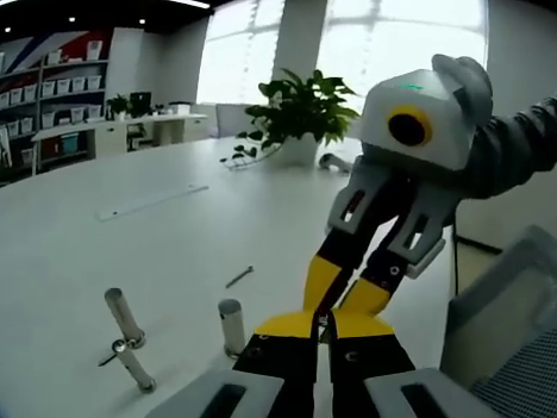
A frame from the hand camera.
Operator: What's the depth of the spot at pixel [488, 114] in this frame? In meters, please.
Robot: 0.11 m
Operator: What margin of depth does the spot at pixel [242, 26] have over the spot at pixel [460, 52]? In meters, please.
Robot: 1.64 m
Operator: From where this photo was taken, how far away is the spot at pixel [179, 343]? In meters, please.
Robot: 0.22 m
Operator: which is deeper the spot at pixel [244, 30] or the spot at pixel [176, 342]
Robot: the spot at pixel [244, 30]
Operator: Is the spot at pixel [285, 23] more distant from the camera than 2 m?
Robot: yes
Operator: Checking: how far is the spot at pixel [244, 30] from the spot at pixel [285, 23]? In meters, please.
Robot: 0.95 m
